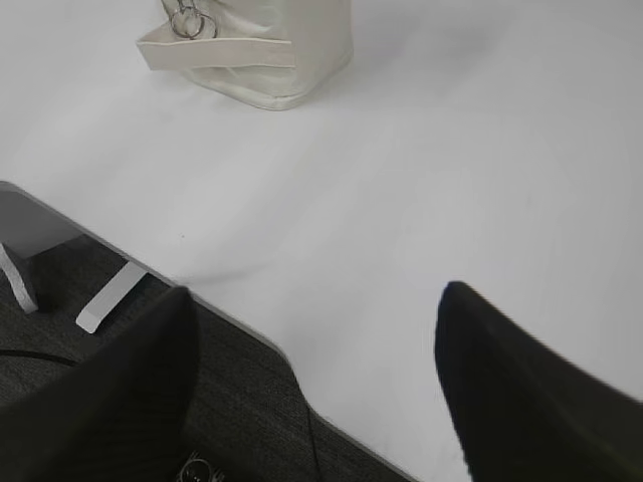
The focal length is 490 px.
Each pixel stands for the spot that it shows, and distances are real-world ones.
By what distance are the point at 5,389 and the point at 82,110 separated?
98.5 cm

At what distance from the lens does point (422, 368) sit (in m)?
0.338

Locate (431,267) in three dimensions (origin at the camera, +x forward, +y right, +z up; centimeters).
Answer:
(38.1, 8.3, -3.5)

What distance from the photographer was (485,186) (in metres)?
0.421

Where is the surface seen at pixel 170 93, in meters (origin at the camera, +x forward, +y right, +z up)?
(0.534, -0.165, 0.139)

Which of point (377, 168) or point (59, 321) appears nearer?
point (377, 168)

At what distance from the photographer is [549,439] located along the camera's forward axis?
6.8 centimetres

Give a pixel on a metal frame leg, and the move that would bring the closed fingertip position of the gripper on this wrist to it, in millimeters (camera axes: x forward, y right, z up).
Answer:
[111, 296], offset (1166, -551, -167)

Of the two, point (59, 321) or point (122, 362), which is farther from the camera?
point (59, 321)

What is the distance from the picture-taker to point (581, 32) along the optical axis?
20.66 inches

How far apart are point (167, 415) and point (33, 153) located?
49.3cm

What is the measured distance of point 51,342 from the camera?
1.266 m

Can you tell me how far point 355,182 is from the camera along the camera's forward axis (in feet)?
1.434

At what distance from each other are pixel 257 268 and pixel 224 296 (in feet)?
0.111

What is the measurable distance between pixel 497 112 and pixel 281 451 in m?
0.855

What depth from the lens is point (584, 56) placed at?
50.3 cm

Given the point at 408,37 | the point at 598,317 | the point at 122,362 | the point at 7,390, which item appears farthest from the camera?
the point at 7,390

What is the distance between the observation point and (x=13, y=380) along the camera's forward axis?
120.6cm
